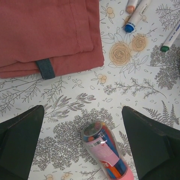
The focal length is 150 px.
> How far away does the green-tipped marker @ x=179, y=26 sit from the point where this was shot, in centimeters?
Approx. 26.9 centimeters.
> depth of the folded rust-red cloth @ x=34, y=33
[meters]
Approx. 0.184 meters.
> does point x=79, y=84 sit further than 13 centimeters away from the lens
Yes.
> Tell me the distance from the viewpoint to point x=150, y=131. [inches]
Approx. 3.5 inches.
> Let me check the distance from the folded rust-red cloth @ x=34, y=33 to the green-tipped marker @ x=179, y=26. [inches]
Approx. 9.8 inches.
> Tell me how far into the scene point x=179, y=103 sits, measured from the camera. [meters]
Approx. 0.302 meters.
